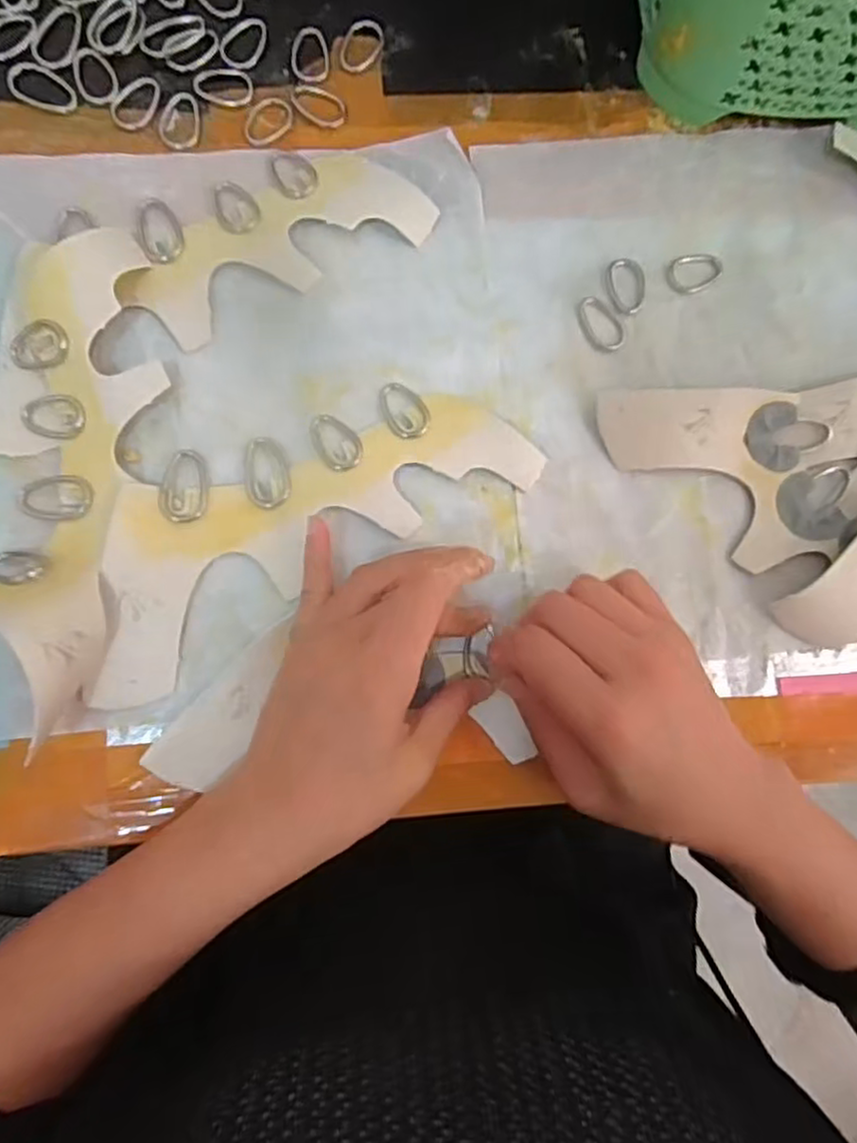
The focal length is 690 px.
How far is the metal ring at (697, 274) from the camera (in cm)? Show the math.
Edge pixels: (665, 274), (721, 274)
Actual size ~ 2.8 cm
Apparent size = 721 - 665 = 56 px
Depth = focal length * actual size / apparent size = 690 * 2.8 / 56 = 34.5 cm
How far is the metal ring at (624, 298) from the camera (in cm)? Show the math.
Edge pixels: (625, 258), (625, 316)
Actual size ~ 2.9 cm
Apparent size = 316 - 258 = 58 px
Depth = focal length * actual size / apparent size = 690 * 2.9 / 58 = 34.5 cm
